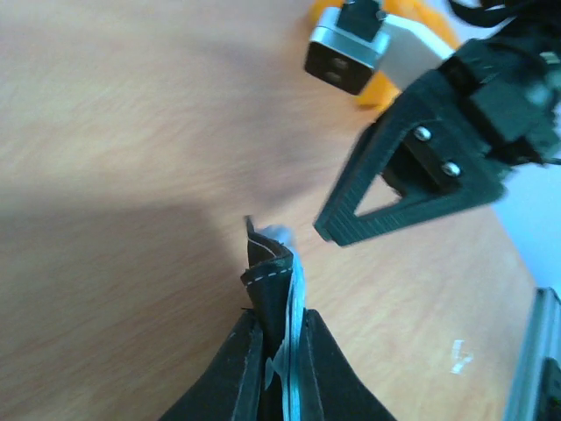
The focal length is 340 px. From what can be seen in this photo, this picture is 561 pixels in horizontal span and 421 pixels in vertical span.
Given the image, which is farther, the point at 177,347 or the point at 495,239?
the point at 495,239

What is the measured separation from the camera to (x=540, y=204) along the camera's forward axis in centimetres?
61.3

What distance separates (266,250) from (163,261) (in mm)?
95

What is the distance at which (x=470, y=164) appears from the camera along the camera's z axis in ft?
0.504

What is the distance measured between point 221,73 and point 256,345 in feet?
0.856

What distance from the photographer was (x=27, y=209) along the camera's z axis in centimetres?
16.0

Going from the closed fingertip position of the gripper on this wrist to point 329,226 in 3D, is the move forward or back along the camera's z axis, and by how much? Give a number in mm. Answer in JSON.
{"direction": "forward", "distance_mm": 73}

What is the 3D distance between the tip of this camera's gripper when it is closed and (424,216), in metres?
0.100

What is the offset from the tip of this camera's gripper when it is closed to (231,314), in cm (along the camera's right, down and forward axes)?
(-2.8, 3.0, 10.9)

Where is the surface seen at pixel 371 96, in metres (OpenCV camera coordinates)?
(0.111, -0.132, 0.407)

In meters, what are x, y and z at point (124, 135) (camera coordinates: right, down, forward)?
(-0.093, -0.044, 0.207)

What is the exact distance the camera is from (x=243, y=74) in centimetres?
30.8

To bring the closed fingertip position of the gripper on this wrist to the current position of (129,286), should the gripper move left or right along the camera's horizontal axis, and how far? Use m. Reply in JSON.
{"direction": "left", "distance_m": 0.076}

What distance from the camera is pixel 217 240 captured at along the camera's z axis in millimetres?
219

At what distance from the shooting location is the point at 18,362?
0.447 feet

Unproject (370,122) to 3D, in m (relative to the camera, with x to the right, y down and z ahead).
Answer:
(0.117, -0.108, 0.434)

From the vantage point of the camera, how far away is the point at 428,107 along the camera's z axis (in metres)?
0.153

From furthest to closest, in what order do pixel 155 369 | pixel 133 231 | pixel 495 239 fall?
pixel 495 239, pixel 133 231, pixel 155 369

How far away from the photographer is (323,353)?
6.8cm

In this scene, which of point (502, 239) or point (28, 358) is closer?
point (28, 358)

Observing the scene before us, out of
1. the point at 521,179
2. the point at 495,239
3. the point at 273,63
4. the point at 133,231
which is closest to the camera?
the point at 133,231

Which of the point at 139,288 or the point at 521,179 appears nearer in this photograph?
the point at 139,288

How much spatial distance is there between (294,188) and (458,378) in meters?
0.245

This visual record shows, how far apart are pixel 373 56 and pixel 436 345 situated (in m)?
0.275

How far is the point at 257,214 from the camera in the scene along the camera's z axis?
0.250 meters

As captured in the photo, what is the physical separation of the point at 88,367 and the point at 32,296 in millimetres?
40
